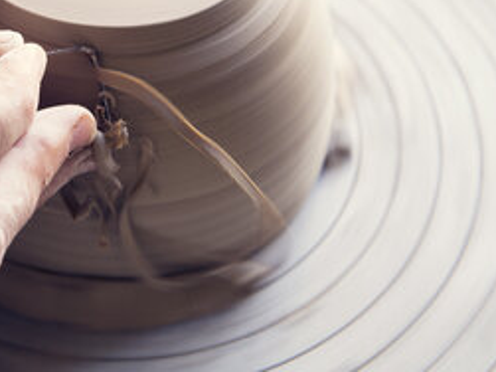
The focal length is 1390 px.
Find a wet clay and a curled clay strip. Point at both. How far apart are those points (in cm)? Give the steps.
Wet clay: pixel (165, 36), depth ≈ 31.7 cm
Curled clay strip: pixel (196, 141), depth ≈ 32.1 cm
Gap across the image ≈ 2.5 cm
Depth gap = 32.1 - 31.7 = 0.4 cm
Total distance = √(gap across the image² + depth gap²) = √(2.5² + 0.4²) = 2.5 cm
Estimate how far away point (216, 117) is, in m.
0.327
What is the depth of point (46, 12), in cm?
32.0
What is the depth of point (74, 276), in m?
0.352
